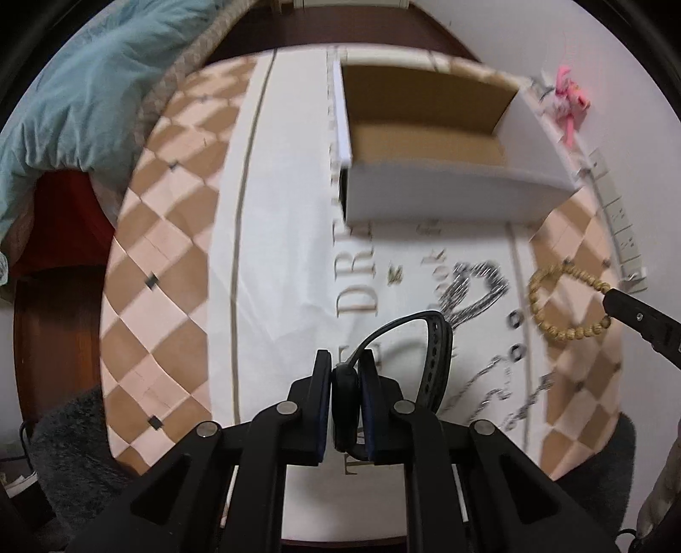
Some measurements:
So how much further back is the open white cardboard box @ (447, 199) than the black watch @ (441, 345), then?
=> 4.3 centimeters
Report the point-to-point distance between the spot at pixel (428, 278) and the spot at pixel (293, 357).
=> 11.2 centimeters
The checked tablecloth @ (162, 255) — depth?
=> 18.7 centimeters
What's the camera's distance to the spot at pixel (510, 220)?
=> 18.7 centimeters
